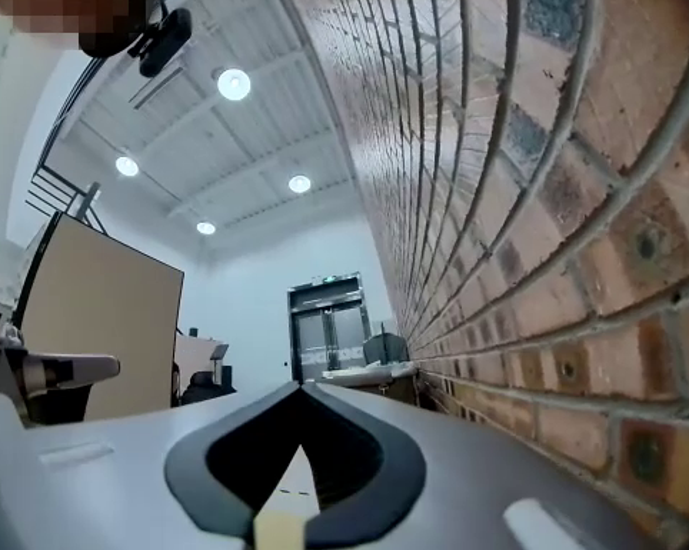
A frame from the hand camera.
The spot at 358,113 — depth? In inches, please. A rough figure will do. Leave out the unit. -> 40
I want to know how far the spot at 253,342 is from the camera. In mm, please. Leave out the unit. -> 4598
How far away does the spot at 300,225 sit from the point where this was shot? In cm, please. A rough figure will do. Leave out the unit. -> 544
